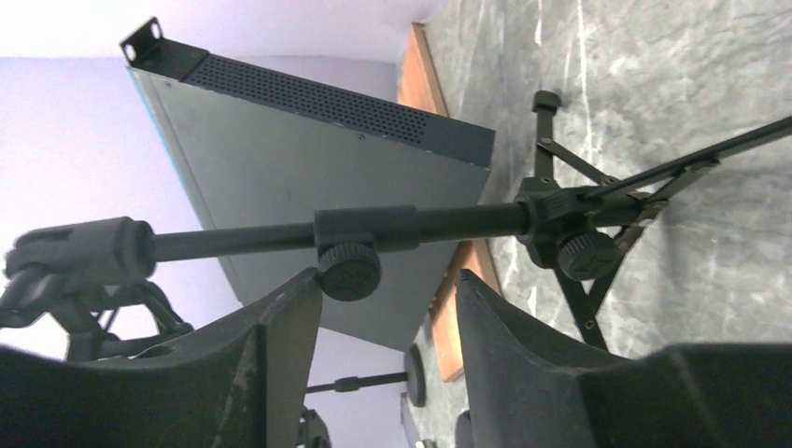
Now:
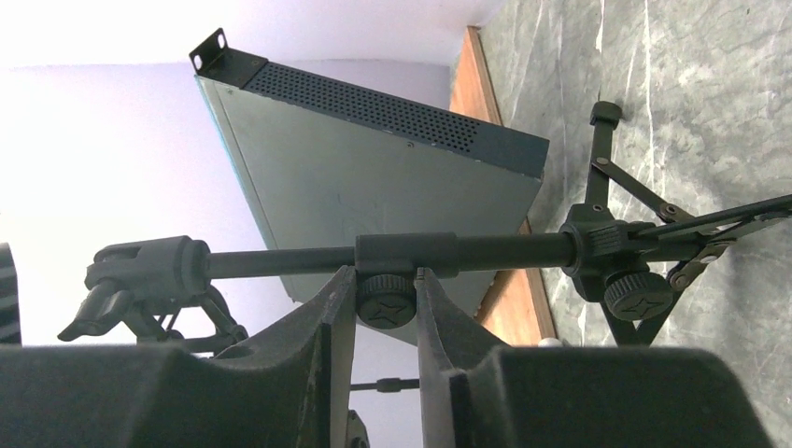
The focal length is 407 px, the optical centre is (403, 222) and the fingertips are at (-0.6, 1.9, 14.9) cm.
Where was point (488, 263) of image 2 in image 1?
[448, 235]
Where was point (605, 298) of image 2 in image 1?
[559, 260]
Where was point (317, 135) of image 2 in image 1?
[264, 130]
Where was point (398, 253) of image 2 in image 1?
[358, 226]
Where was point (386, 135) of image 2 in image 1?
[336, 128]
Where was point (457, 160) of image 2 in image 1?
[408, 151]
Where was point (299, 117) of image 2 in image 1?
[245, 111]
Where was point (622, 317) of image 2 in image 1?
[576, 278]
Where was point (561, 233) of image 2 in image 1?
[516, 203]
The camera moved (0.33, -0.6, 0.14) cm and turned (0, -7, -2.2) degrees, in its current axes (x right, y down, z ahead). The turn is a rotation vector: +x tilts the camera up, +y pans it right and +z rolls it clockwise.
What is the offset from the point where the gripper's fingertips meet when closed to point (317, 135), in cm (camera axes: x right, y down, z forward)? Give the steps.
In image 1: (264, 130)
Lens distortion: small
With the camera's turn undone = (264, 130) rotated by (0, 7, 2.2) degrees = (321, 129)
Shift in y = 129 − 135 = -6 px, too small to triangulate
Depth by eye ≈ 33.1 cm
Right of the camera = (x − centre x) × depth / focal length = (317 − 403) × 33.1 / 407 = -7.0 cm
Down from the camera = (y − centre y) × depth / focal length = (135 − 222) × 33.1 / 407 = -7.1 cm
Offset = (right, down, depth) − fingertips = (-7.0, -7.1, 33.1) − (-0.6, 1.9, 14.9) = (-6.4, -9.0, 18.2) cm
Would closing now pinch that exact spot? no
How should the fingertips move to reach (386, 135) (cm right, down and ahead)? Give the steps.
In image 1: (336, 128)
Lens distortion: small
With the camera's turn undone = (336, 128) rotated by (0, 7, 2.2) degrees = (390, 128)
Shift in y = 128 − 135 = -7 px, too small to triangulate
Depth by eye ≈ 30.3 cm
Right of the camera = (x − centre x) × depth / focal length = (386 − 403) × 30.3 / 407 = -1.3 cm
Down from the camera = (y − centre y) × depth / focal length = (135 − 222) × 30.3 / 407 = -6.5 cm
Offset = (right, down, depth) − fingertips = (-1.3, -6.5, 30.3) − (-0.6, 1.9, 14.9) = (-0.7, -8.4, 15.4) cm
Would closing now pinch that exact spot? no
